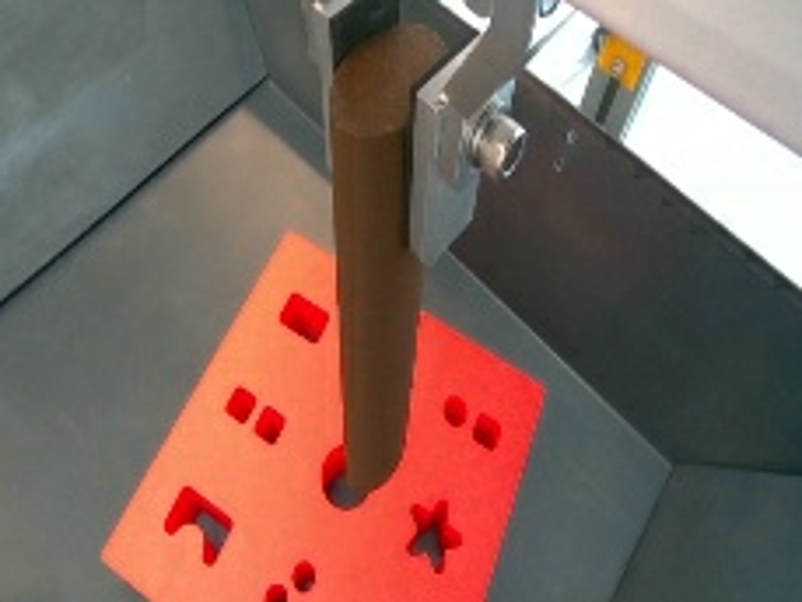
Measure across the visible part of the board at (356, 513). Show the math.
Real size ≈ 22.8 cm
Edge pixels: (183, 413), (486, 589)
Apparent size = √((486 − 183)² + (589 − 413)²) = 350 px
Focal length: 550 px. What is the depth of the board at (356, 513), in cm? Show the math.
Depth = focal length × real size / apparent size = 550 × 22.8 / 350 = 35.8 cm
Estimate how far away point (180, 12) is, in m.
0.548
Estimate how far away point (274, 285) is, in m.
0.440
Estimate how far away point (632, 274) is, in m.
0.411
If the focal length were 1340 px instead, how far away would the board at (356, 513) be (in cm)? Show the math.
Depth = focal length × real size / apparent size = 1340 × 22.8 / 350 = 87.3 cm
